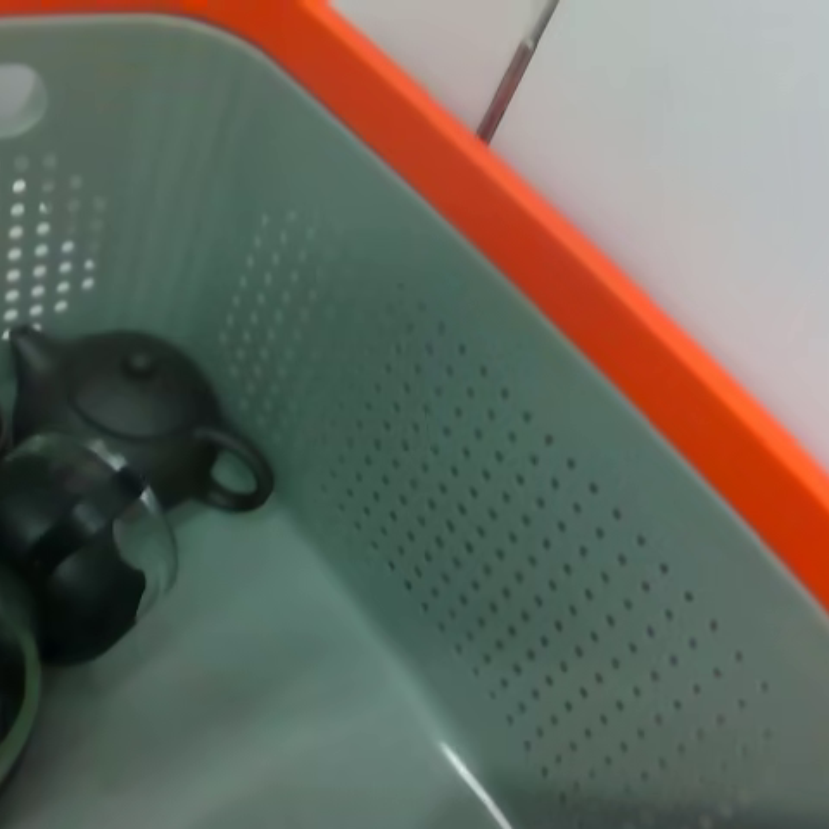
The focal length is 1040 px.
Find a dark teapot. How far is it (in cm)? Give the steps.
Position in the image: (128, 389)
Endpoints: (15, 357), (271, 473)
Apparent span = sqrt((271 - 15)^2 + (473 - 357)^2) = 281 px
Actual span: about 10.8 cm
Depth = focal length * actual span / apparent span = 1040 * 10.8 / 281 = 40.0 cm
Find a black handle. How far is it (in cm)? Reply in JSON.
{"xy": [227, 441], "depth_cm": 40.7}
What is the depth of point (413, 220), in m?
0.327
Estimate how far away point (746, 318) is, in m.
0.284
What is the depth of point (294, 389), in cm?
40.1
